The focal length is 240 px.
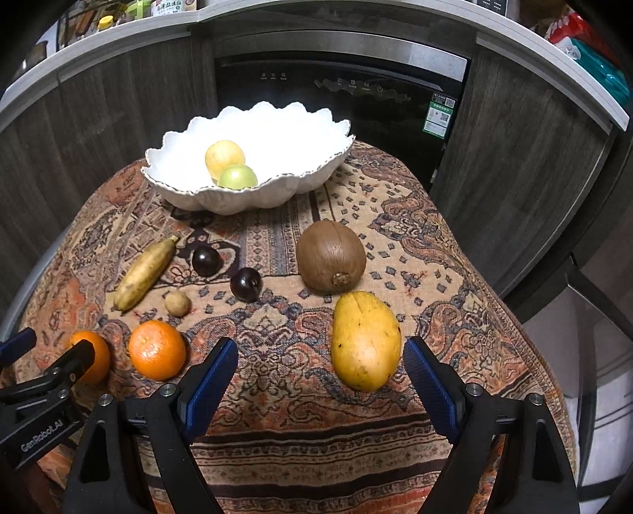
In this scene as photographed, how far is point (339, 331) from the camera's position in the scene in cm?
16.2

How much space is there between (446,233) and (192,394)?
12.36 inches

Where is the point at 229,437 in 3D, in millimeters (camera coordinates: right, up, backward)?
(-62, -113, -130)

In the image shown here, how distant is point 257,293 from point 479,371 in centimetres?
20.5

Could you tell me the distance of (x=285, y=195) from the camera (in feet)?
0.760

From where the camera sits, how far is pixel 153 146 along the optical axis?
46.0 centimetres

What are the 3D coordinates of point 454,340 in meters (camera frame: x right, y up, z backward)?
(0.118, -0.060, -0.184)

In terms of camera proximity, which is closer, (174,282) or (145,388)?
(145,388)

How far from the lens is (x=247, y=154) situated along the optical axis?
13.58 inches

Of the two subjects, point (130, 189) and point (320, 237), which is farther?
point (130, 189)

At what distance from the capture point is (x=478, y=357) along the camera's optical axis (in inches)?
6.82

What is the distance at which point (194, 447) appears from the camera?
120mm

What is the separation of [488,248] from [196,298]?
1.964 feet

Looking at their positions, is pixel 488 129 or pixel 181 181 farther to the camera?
pixel 488 129

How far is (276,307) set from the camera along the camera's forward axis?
20.0cm

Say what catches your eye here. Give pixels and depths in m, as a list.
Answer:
- yellow fruit (224,157): 0.262 m
- built-in oven (340,94): 0.401 m
- green fruit (237,177): 0.241 m
- yellow mango (364,345): 0.149 m
- brown kiwi (330,256): 0.181 m
- white scalloped bowl (285,189): 0.221 m

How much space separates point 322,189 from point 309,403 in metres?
0.250

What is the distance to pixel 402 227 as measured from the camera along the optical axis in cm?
26.7
